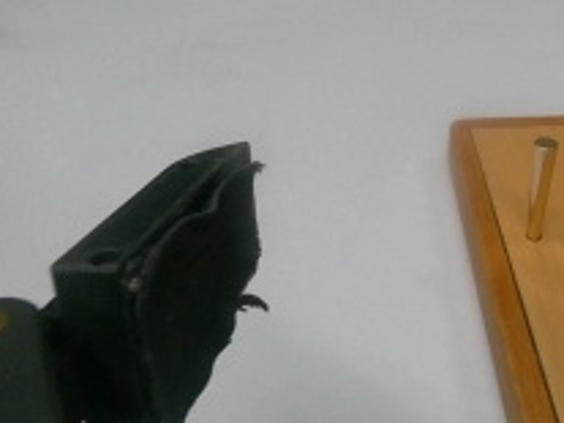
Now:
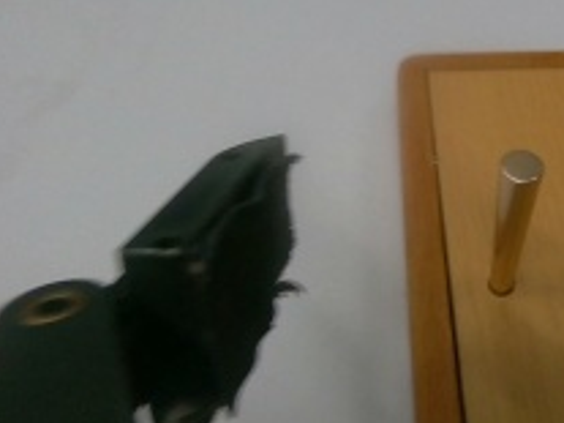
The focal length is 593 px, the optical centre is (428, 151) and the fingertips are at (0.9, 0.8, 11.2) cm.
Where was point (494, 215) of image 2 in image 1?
[525, 200]
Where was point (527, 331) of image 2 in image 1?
[556, 263]
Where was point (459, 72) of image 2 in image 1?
[490, 128]
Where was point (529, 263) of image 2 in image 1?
[549, 223]
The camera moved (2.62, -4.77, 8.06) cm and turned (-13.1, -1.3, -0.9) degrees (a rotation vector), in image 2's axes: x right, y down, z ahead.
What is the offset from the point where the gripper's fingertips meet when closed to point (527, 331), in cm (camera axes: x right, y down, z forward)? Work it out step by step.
Same point in image 1: (556, 263)
Lens distortion: small
With the camera's turn undone = (556, 263) rotated by (13.1, 1.3, 0.9) degrees = (567, 128)
Shift in y = 128 - 331 = -203 px
Pixels from centre = 128 - 151 = -23 px
Depth = (focal length * move down - pixels from centre * move ahead) / shift = (593 * (-4.77) - (-23) * 8.06) / (-203) = (-2828.61 - (-185.38)) / (-203) = -2643.23 / (-203) = 13.0 cm
Right of the camera = (x - centre x) * depth / focal length = (527 - 428) * 13.0 / 593 = 2.2 cm
Down from the camera = (y - centre y) * depth / focal length = (331 - 151) * 13.0 / 593 = 3.9 cm
From the fingertips = (right, down, depth) - fingertips = (2.2, 3.9, 13.0) - (0.9, 0.8, 11.2) = (1.3, 3.1, 1.8) cm
Between the fingers? no
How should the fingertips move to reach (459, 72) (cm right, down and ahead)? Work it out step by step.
Same point in image 1: (490, 128)
Lens distortion: small
With the camera's turn undone = (490, 128) rotated by (13.1, 1.3, 0.9) degrees = (508, -11)
Shift in y = -11 - 72 = -83 px
Pixels from centre = -11 - 151 = -162 px
Depth = (focal length * move down - pixels from centre * move ahead) / shift = (593 * (-4.77) - (-162) * 8.06) / (-83) = (-2828.61 - (-1305.72)) / (-83) = -1522.89 / (-83) = 18.3 cm
Right of the camera = (x - centre x) * depth / focal length = (459 - 428) * 18.3 / 593 = 1.0 cm
Down from the camera = (y - centre y) * depth / focal length = (72 - 151) * 18.3 / 593 = -2.4 cm
From the fingertips = (right, down, depth) - fingertips = (1.0, -2.4, 18.3) - (0.9, 0.8, 11.2) = (0.1, -3.2, 7.1) cm
Between the fingers? no
